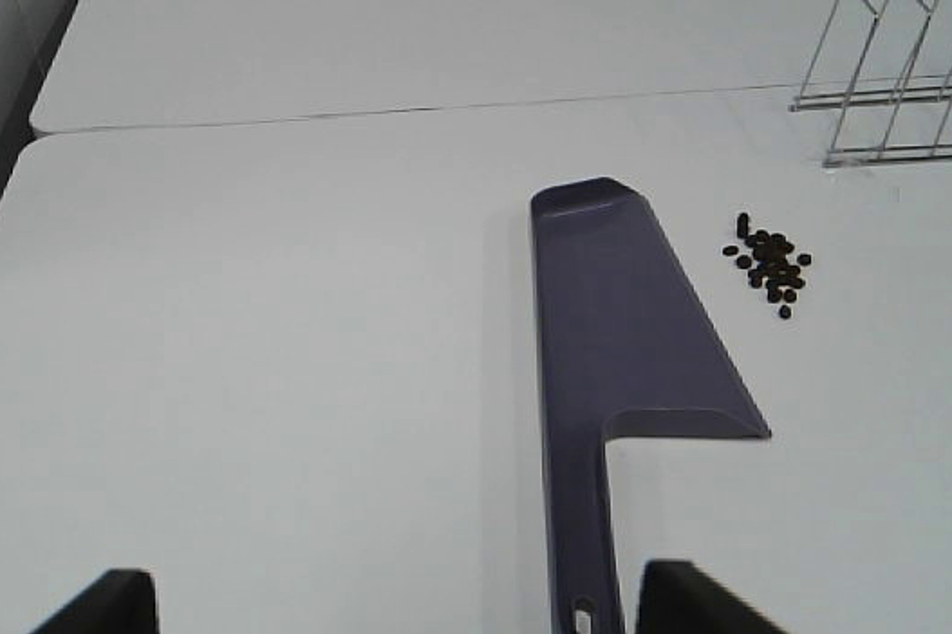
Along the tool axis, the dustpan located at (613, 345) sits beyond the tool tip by thirty-four centimetres.
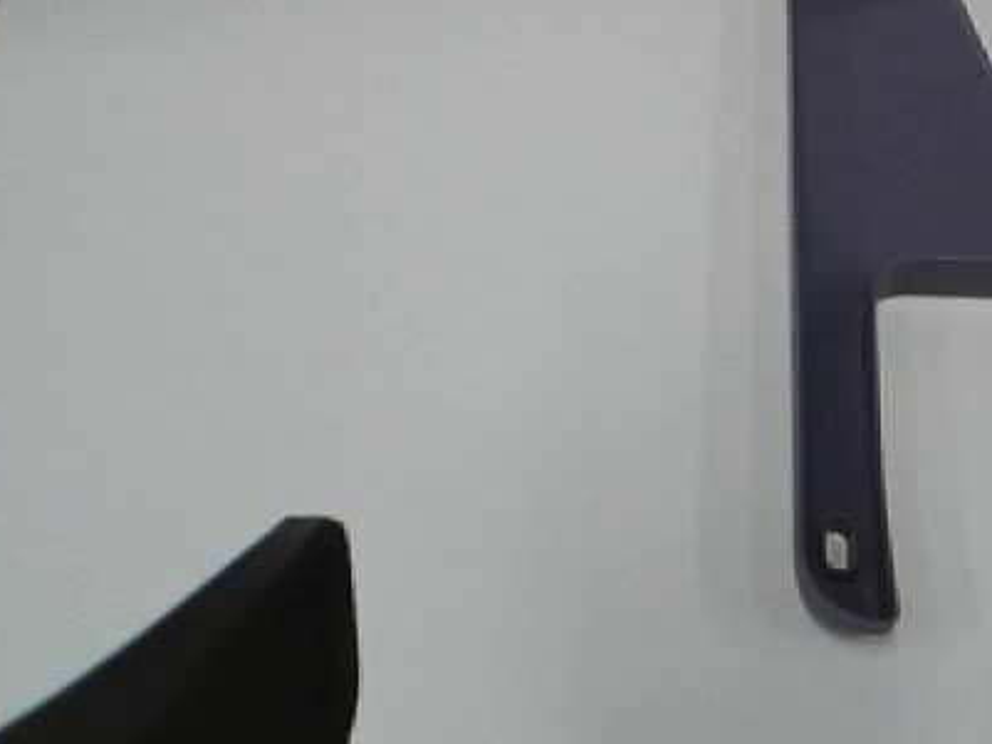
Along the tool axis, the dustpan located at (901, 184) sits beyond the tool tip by thirty-four centimetres.
